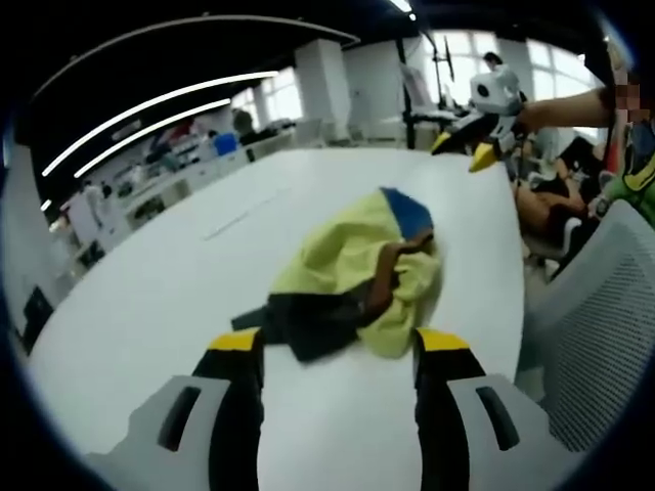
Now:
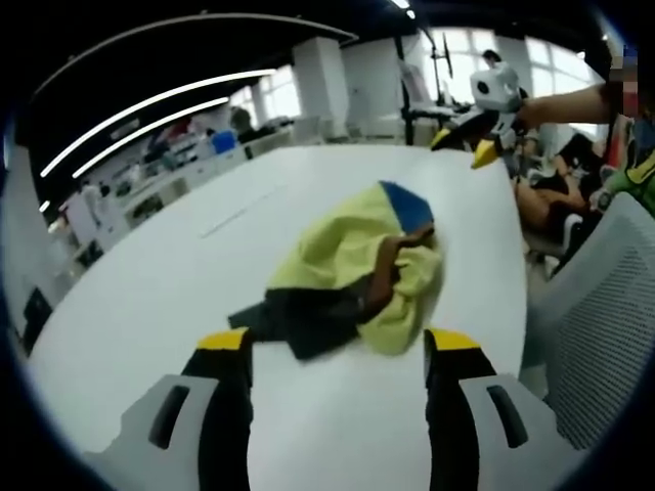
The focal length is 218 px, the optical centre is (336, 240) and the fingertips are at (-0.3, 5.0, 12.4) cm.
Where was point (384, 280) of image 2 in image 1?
[384, 285]
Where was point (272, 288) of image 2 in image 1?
[275, 293]
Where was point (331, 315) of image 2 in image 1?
[332, 319]
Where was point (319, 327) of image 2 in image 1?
[320, 332]
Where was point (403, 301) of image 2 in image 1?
[402, 306]
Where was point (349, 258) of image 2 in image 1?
[350, 263]
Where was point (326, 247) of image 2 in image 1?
[328, 252]
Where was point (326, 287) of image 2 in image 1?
[328, 292]
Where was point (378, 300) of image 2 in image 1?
[378, 304]
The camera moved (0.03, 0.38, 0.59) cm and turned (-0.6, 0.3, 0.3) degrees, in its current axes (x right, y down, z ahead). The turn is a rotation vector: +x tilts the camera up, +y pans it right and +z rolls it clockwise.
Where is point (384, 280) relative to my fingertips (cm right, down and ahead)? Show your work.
Same point in image 1: (384, 285)
Lens distortion: small
Without the rotation = (384, 285) rotated by (0.6, -0.3, -0.3) degrees = (383, 282)
Parallax in y = 282 − 280 = 2 px, too small to triangulate
Depth ≈ 18.7 cm
Right of the camera ≈ 4.2 cm
Down from the camera ≈ 3.6 cm
From the fingertips = (right, down, depth) − fingertips = (4.2, 3.6, 18.7) − (-0.3, 5.0, 12.4) = (4.5, -1.4, 6.3) cm
If I closed now, would that point be between the fingertips? no
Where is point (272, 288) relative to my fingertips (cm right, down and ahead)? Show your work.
Same point in image 1: (275, 293)
Lens distortion: small
Without the rotation = (275, 293) rotated by (0.6, -0.3, -0.3) degrees = (274, 291)
Parallax in y = 291 − 288 = 3 px, too small to triangulate
Depth ≈ 20.0 cm
Right of the camera ≈ -6.1 cm
Down from the camera ≈ 4.7 cm
From the fingertips = (right, down, depth) − fingertips = (-6.1, 4.7, 20.0) − (-0.3, 5.0, 12.4) = (-5.8, -0.3, 7.6) cm
If I closed now, would that point be between the fingertips? no
